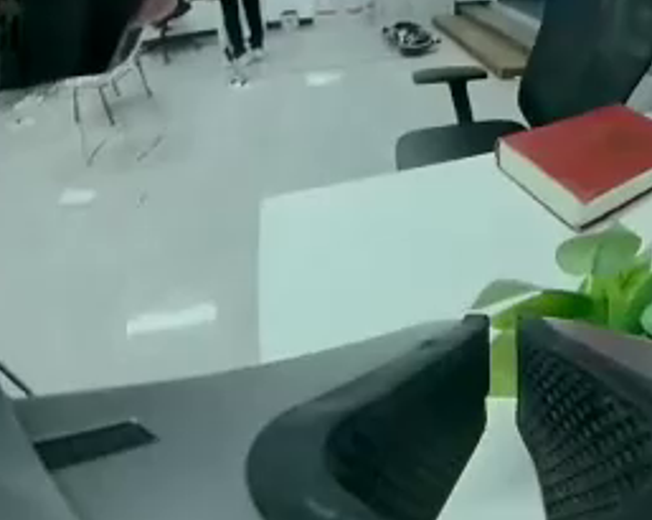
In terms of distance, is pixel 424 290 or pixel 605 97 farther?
pixel 605 97

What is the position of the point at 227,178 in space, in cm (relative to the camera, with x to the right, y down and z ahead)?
(-50.4, -38.2, 202.2)

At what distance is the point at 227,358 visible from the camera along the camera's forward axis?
1.34 meters

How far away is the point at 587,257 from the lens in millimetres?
225

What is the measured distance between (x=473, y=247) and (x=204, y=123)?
7.960ft

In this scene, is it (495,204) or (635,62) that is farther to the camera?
(635,62)

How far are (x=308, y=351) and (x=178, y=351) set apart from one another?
114.1 centimetres

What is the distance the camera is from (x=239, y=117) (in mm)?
2481

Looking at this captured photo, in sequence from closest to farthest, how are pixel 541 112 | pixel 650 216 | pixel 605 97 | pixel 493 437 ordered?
pixel 493 437 < pixel 650 216 < pixel 605 97 < pixel 541 112

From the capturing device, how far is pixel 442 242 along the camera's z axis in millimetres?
430

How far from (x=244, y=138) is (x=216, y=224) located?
0.73 metres

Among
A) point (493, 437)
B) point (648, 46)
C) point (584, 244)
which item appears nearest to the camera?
point (584, 244)

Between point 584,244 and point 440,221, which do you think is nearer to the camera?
point 584,244

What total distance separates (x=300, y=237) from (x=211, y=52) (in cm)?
382.0

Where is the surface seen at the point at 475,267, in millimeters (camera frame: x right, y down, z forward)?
(154, 14, 396)

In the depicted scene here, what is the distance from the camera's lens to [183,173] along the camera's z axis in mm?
2112

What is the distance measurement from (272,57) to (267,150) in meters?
1.61

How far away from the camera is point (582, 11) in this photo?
67.9cm

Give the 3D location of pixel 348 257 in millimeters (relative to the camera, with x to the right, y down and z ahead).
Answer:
(25, -3, 446)

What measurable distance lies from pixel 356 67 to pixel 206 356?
2.43 meters

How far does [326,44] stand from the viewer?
337.2cm

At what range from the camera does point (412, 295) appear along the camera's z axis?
0.39 m

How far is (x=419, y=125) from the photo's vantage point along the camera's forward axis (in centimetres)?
210.9
